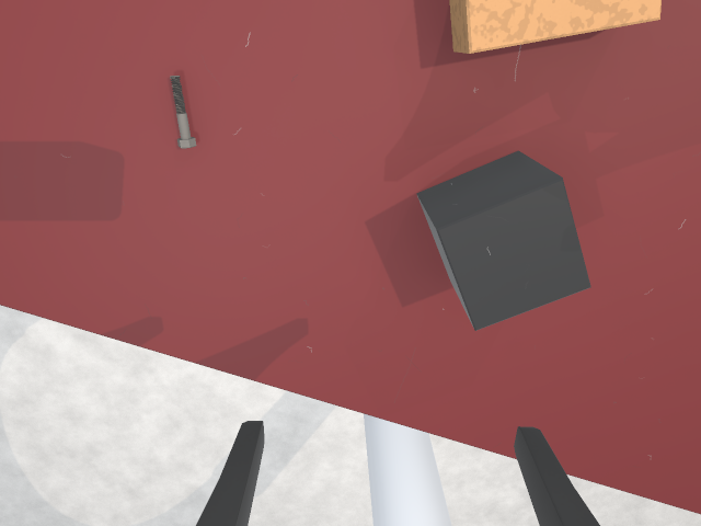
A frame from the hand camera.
Compute the depth difference, the point at [315, 421] minus the point at [562, 409].

Roughly 836 mm

depth from camera for the bolt at pixel [182, 115]

Roughly 198 mm

Tell me how far into the scene the point at [494, 43] sits, measured from the camera.

Roughly 171 mm

what depth is the cube at pixel [506, 238] at

Roughly 180 mm

how far away is the point at [469, 361] from the camera in this shot

Roughly 255 mm

How far does the camera sit from the point at [496, 124]?

Roughly 208 mm

I want to know how far the point at [206, 408] is from the camera.

Roughly 1081 mm

dist the point at [469, 361] to the cube at pixel [506, 238]?

Roughly 95 mm

